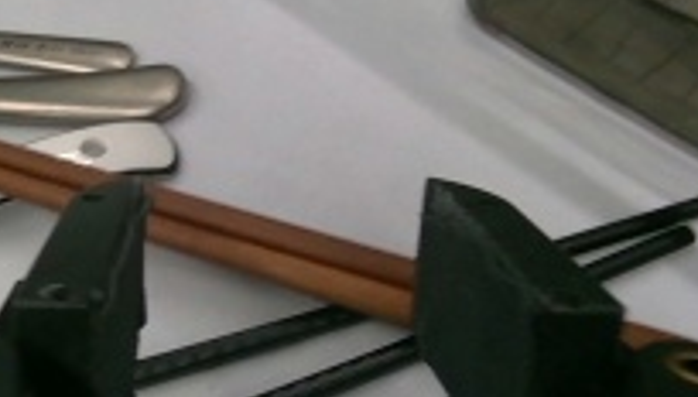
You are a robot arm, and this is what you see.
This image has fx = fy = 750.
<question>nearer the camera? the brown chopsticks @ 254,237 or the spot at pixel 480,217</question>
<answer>the spot at pixel 480,217</answer>
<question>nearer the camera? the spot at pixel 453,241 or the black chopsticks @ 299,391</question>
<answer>the spot at pixel 453,241</answer>
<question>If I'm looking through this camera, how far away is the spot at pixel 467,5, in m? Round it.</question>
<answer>0.22 metres</answer>
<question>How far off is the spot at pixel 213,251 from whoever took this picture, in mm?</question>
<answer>152 millimetres</answer>
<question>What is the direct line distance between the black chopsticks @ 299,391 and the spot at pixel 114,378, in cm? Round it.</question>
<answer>8 centimetres</answer>
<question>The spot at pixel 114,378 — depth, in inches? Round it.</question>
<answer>3 inches</answer>
